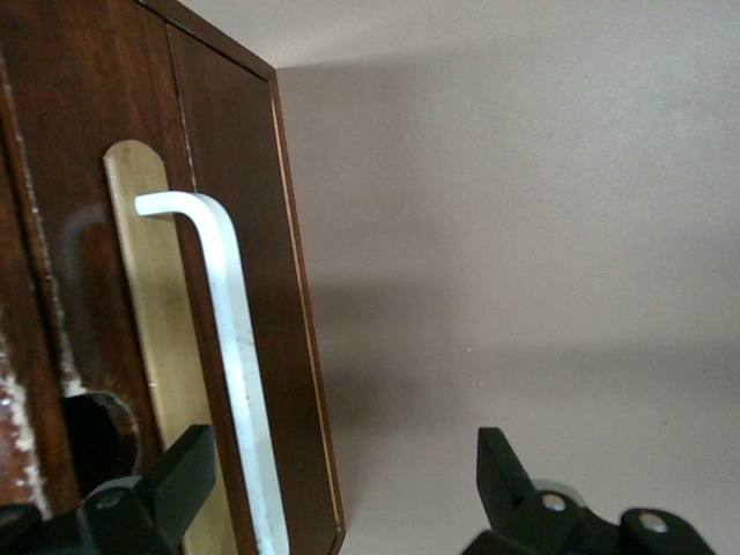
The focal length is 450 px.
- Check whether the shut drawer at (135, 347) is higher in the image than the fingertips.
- yes
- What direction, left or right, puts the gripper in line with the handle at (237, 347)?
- left
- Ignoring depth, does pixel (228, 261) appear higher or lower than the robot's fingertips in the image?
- higher
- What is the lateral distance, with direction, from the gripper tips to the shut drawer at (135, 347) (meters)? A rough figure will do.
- left: 0.07 meters
